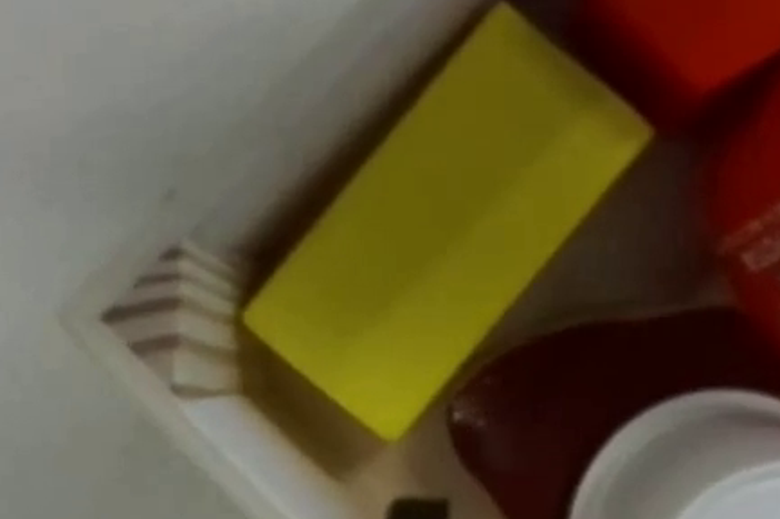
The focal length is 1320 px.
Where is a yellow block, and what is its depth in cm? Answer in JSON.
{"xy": [487, 175], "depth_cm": 19.1}
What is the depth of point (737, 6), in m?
0.179
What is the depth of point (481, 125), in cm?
19.0
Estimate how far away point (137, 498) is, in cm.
22.7
